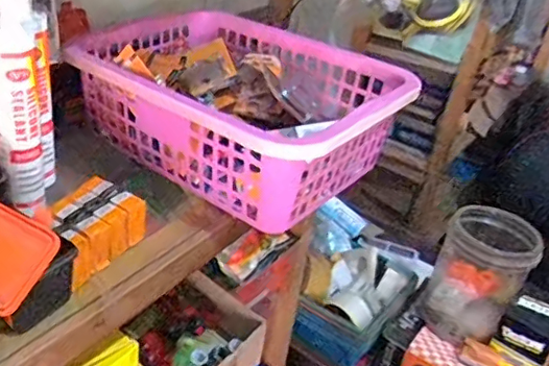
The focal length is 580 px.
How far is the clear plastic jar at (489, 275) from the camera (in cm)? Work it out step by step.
Edge pixels: (513, 213), (435, 334)
Physical span ≈ 24.4 cm
Span in pixels = √((513 − 435)² + (334 − 213)²) = 144 px
Depth = focal length × physical span / span in pixels = 580 × 24.4 / 144 = 98.3 cm
